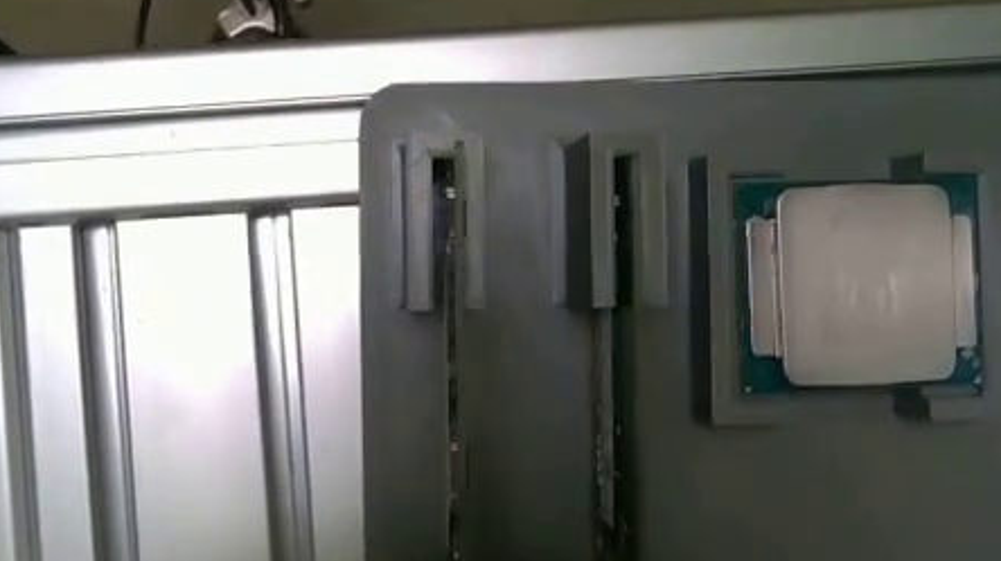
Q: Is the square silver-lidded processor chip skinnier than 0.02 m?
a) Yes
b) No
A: b)
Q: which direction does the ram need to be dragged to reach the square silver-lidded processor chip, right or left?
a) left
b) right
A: b)
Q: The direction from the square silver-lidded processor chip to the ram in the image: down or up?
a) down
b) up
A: a)
